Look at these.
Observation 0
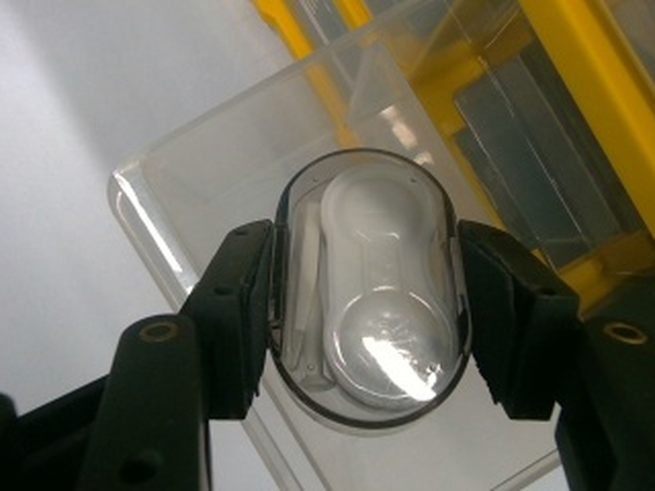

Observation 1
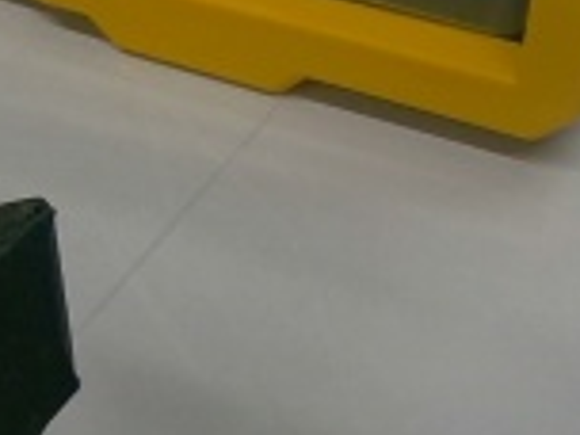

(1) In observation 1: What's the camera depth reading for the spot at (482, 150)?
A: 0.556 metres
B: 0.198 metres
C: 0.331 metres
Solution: B
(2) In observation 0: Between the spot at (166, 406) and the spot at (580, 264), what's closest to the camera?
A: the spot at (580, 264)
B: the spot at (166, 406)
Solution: B
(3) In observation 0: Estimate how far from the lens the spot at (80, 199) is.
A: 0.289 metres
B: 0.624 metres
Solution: A
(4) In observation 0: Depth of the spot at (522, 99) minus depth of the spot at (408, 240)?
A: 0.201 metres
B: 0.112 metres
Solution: B
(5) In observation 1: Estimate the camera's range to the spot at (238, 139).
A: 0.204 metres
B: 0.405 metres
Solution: A
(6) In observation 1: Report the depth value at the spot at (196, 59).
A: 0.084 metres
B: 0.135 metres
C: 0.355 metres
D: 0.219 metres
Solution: D
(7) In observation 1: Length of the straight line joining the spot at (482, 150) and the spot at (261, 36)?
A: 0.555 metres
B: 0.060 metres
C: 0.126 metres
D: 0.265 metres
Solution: B
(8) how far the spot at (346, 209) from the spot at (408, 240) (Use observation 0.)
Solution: 0.013 metres
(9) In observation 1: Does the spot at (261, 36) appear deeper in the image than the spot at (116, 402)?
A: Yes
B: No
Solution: A
